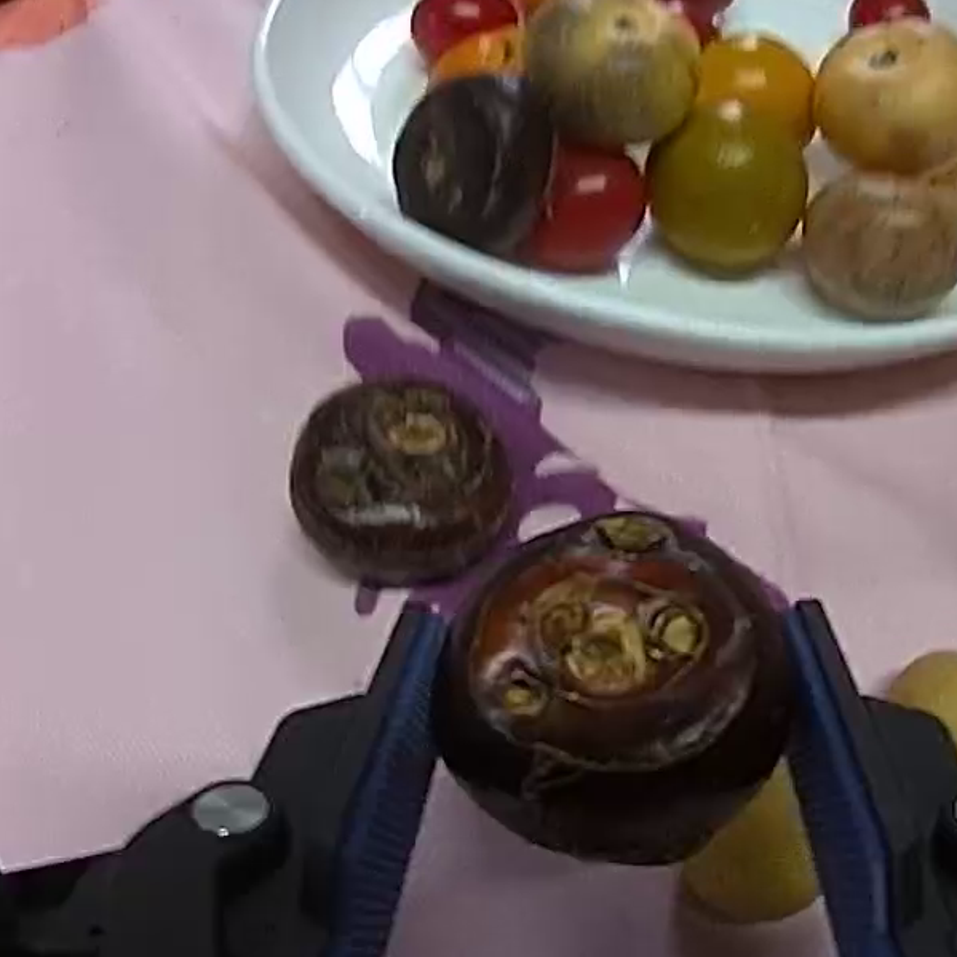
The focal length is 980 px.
Question: narrower than 0.07m, the dark chestnut located at (611, 676)?
A. Yes B. No
Answer: A

Question: If I'm looking through this camera, how far away is the tan fruit located at (905, 93)?
A. 0.554m B. 0.353m C. 0.225m
Answer: C

Question: Estimate the distance between the camera and the white plate.
A. 0.167m B. 0.272m
Answer: B

